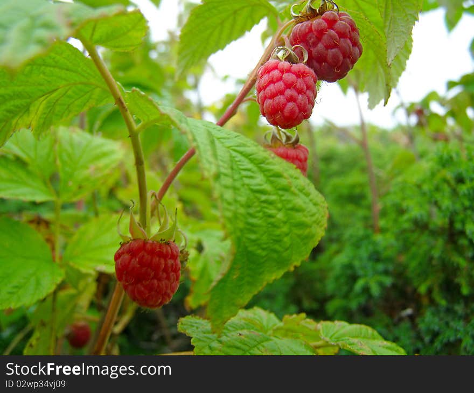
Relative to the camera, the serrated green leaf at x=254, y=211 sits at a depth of 15.4 centimetres.
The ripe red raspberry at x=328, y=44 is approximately 1.8 centimetres in width.
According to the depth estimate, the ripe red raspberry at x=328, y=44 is 17.6 centimetres from the camera.
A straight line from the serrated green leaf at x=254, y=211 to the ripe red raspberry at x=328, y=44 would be 5.4 centimetres long.
